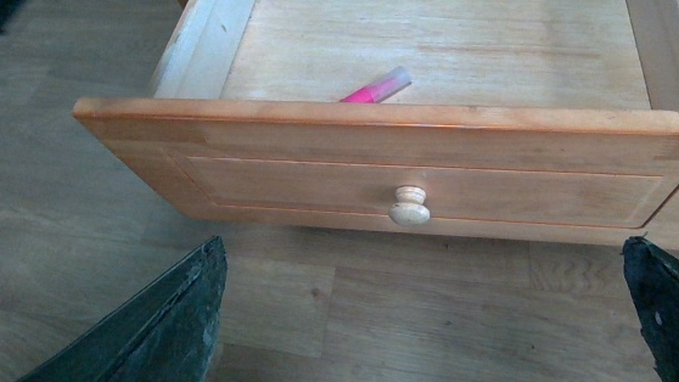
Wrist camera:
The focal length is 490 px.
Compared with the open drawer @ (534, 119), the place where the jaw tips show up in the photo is lower.
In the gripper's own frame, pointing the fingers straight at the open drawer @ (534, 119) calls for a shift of 6.6 cm right and 3.6 cm down.
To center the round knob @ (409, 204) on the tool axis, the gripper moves 1.1 cm right and 10.9 cm down.
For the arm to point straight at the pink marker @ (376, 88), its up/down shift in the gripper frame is 8.4 cm down.
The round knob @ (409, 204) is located 19.0 cm from the end effector's fingertips.
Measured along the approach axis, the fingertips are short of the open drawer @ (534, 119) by 12.6 cm.
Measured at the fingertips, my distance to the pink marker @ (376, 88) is 28.2 cm.
